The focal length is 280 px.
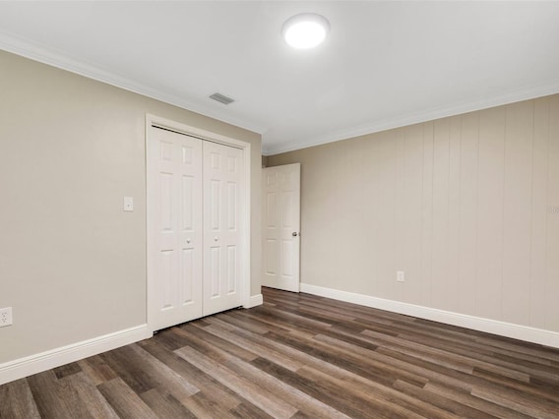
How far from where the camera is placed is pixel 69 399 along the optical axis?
1700 mm

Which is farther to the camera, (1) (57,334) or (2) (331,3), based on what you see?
(1) (57,334)

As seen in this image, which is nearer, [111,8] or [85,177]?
[111,8]

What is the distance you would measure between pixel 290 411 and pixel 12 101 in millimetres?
2815

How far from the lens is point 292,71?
94.6 inches

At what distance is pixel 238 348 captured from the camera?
96.2 inches

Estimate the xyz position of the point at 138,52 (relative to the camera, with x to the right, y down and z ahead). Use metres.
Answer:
(-1.09, -1.21, 2.09)

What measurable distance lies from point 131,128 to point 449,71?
9.37ft

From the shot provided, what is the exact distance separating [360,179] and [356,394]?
2698 millimetres

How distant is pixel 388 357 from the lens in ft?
7.75

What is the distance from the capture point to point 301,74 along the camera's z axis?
8.06 feet

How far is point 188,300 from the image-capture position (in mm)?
3016

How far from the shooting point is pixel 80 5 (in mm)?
1606

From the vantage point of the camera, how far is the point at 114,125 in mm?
2426

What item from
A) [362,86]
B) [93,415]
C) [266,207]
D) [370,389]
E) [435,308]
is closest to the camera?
[93,415]

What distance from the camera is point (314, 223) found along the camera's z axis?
436 centimetres

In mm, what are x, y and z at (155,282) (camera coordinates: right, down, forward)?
(-1235, 731, 2705)

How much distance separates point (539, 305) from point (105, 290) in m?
3.97

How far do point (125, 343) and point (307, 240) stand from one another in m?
2.80

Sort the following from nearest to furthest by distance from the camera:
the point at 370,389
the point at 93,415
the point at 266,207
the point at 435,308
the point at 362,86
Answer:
the point at 93,415, the point at 370,389, the point at 362,86, the point at 435,308, the point at 266,207

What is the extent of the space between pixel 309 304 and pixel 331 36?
312cm

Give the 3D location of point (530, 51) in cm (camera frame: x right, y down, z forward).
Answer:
(187, -118, 215)
